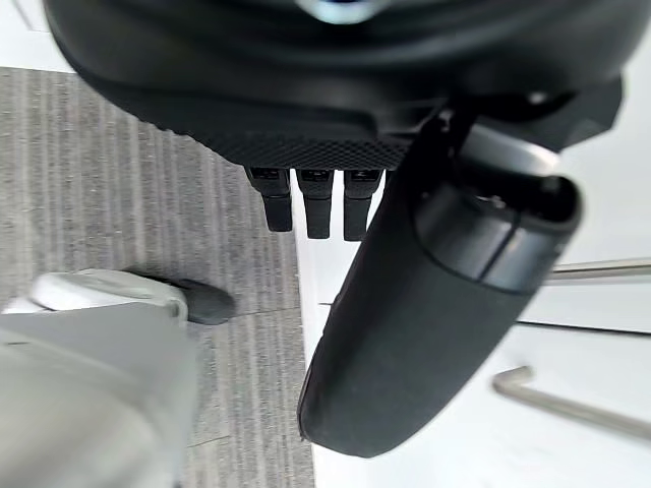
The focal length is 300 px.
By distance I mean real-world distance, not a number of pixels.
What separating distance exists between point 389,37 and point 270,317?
61.5cm

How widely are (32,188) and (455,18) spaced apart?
714 millimetres

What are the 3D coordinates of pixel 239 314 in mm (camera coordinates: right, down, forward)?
(-199, 113, 598)

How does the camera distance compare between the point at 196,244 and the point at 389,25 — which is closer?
the point at 389,25

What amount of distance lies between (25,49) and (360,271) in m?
0.718

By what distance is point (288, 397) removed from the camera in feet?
2.049

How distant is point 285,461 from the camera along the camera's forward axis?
611mm

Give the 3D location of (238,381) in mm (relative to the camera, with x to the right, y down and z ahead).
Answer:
(-197, 241, 588)

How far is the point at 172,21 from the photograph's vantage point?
0.135 feet

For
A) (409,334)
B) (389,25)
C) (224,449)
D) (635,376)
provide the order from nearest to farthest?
(389,25), (409,334), (635,376), (224,449)

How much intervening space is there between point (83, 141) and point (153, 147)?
110mm

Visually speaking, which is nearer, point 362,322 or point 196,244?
point 362,322

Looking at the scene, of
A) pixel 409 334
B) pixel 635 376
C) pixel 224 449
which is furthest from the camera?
pixel 224 449

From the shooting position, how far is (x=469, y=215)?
49 mm

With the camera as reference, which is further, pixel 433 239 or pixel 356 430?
pixel 356 430

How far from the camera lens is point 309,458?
2.077ft

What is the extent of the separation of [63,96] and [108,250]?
28.9 centimetres

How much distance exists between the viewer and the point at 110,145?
55.3 centimetres

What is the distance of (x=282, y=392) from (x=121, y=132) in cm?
58.7

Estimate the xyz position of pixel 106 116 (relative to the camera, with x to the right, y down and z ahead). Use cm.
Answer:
(-43.0, -25.9, 55.5)

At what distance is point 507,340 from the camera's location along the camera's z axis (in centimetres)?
19.6

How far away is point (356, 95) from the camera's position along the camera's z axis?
50 mm

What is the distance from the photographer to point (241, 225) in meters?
0.622
